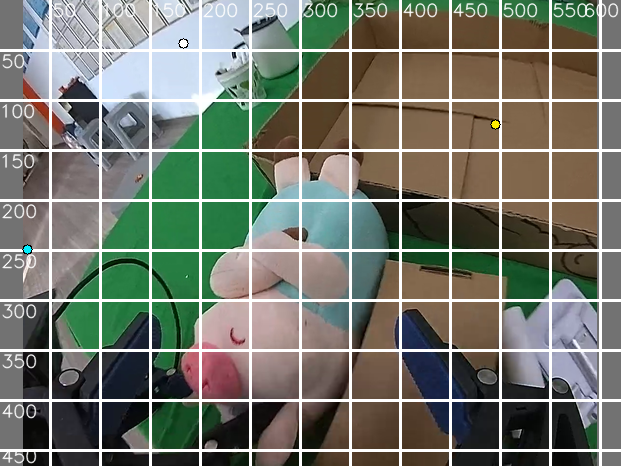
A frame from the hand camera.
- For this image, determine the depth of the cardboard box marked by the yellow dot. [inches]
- 12.8 in.
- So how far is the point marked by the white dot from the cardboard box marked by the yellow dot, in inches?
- 76.6 in.
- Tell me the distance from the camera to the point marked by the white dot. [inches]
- 60.7 in.
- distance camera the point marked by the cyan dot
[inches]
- 98.9 in.
